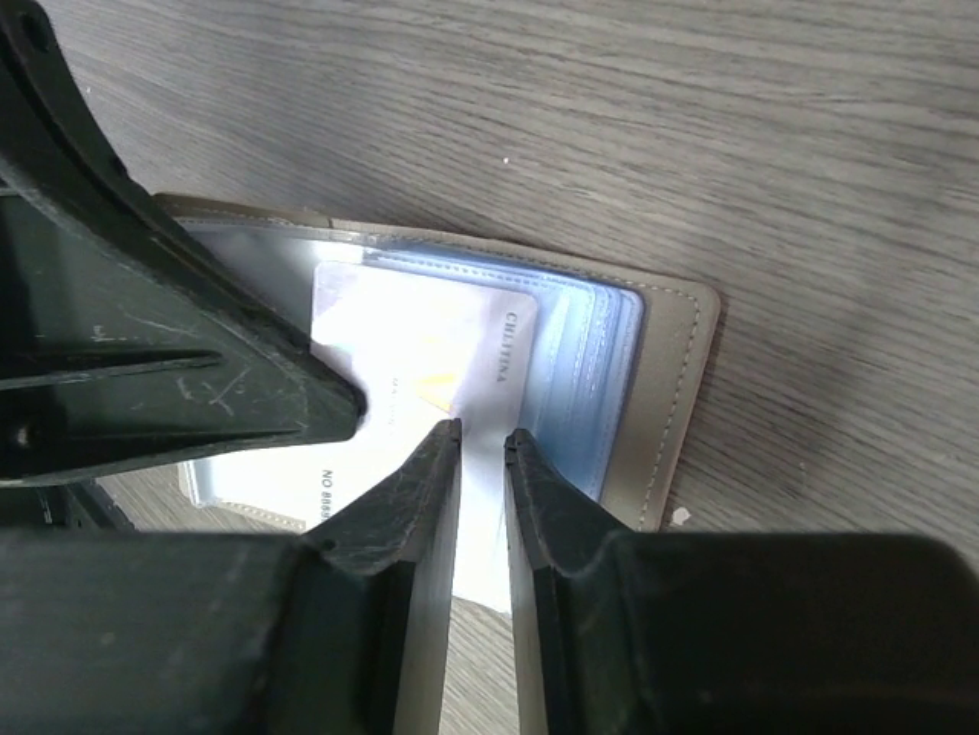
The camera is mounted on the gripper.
### The gripper tips — how far from the card holder seen at x=681, y=307? Reply in plain English.
About 5.7 cm.

